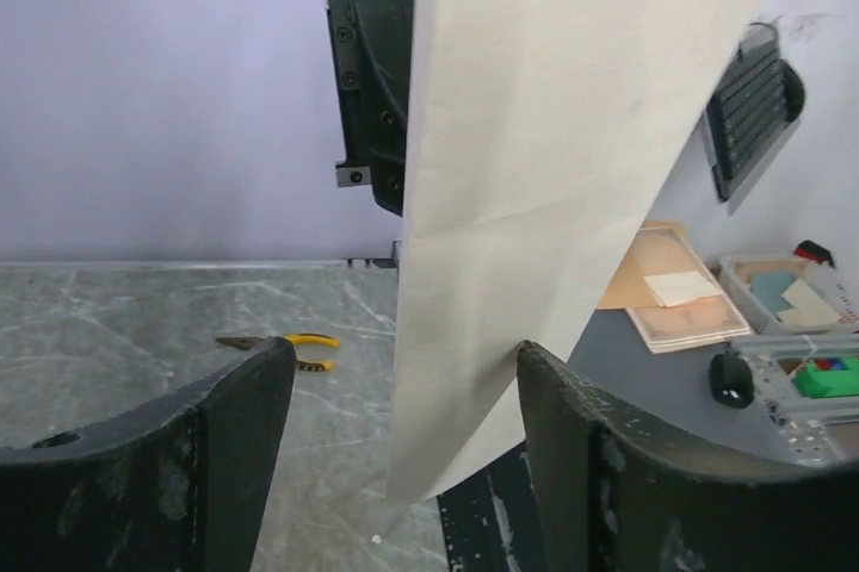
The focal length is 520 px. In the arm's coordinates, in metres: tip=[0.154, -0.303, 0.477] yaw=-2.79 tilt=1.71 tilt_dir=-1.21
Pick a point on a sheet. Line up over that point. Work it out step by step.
Sheet: pixel (564, 84)
Spot straight below the gripper: below the picture
Offset right in the picture ≈ 0.026 m
Offset up in the picture ≈ 0.003 m
Picture right, in the arm's axes = (cos(yaw), sin(yaw)) = (cos(-2.79), sin(-2.79)) = (-0.939, -0.344)
Picture up, in the arm's axes = (-sin(yaw), cos(yaw)) = (0.344, -0.939)
Move = offset right · picture right + offset up · picture up = 0.026 · (-0.939, -0.344) + 0.003 · (0.344, -0.939) = (-0.023, -0.012) m
New position = tip + move = (0.154, -0.303) + (-0.023, -0.012) = (0.131, -0.315) m
Distance to move = √((-0.023)² + (-0.012)²) = 0.026 m
Lined up to begin with (within 0.02 m)? 0.026 ≥ 0.02, so no
